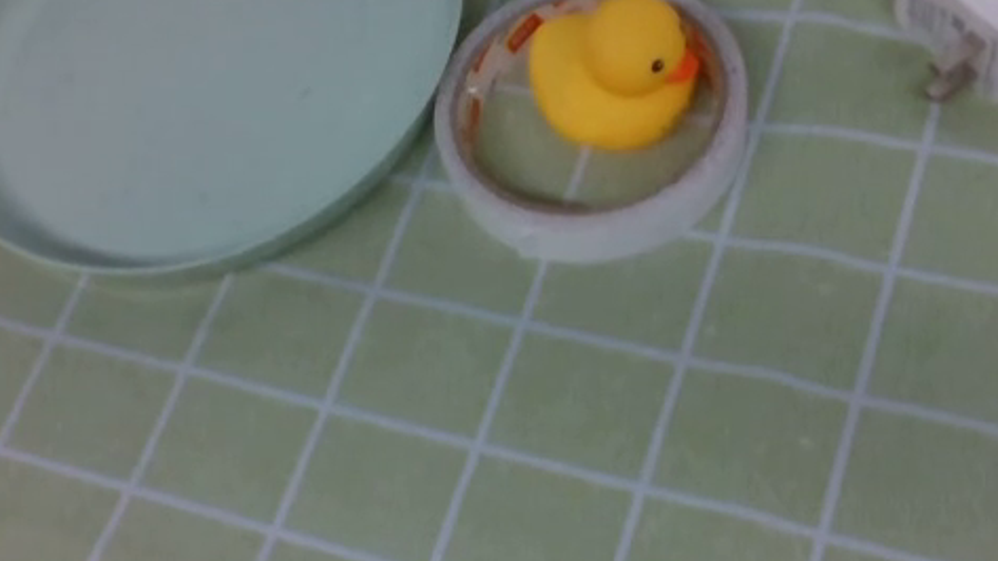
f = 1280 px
Operator: I'd like to know which is nearer the camera: the plate or the yellow rubber duck.
Robot: yellow rubber duck
Operator: Set the gripper width for the yellow rubber duck: how wide is it in inches? Digits only.
Robot: 1.8
